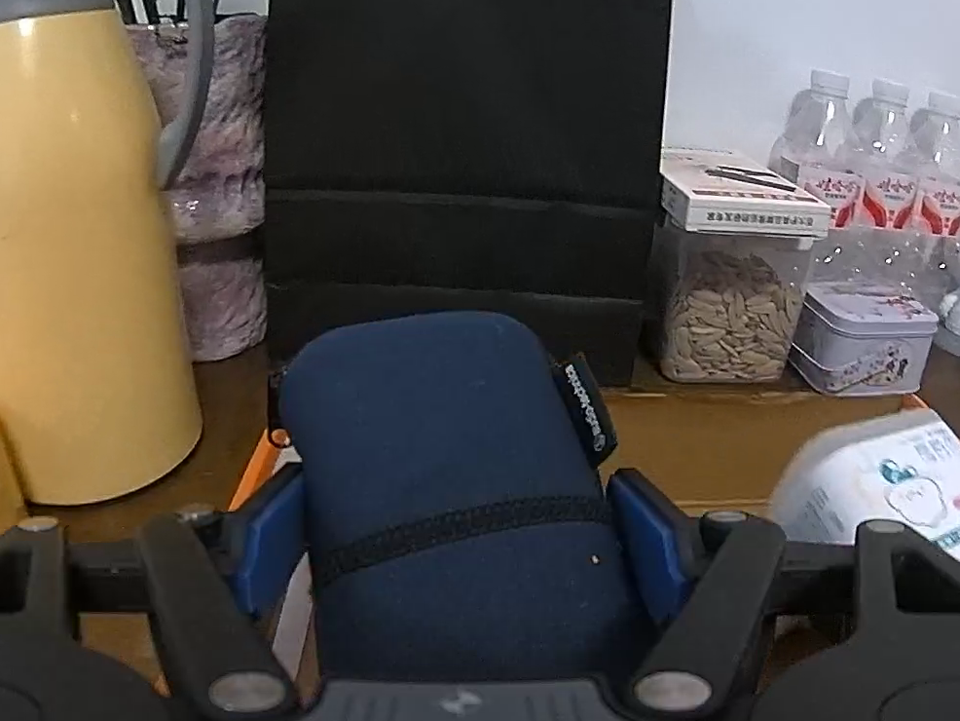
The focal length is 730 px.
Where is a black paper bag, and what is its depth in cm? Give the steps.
Pixel: (462, 123)
Opposite edges: (264, 116), (661, 142)
Apparent span = √((661 - 264)² + (142 - 116)²) = 398 px
Real span ≈ 25.3 cm
Depth = focal length · real span / apparent span = 730 · 25.3 / 398 = 46.4 cm
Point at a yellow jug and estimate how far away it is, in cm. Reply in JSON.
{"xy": [63, 230], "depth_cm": 30.1}
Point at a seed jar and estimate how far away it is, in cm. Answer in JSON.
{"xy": [730, 308], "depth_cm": 47.8}
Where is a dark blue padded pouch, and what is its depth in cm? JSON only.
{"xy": [453, 464], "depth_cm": 13.7}
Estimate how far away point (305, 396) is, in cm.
15.6
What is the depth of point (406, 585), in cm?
12.1
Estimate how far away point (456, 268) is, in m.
0.47
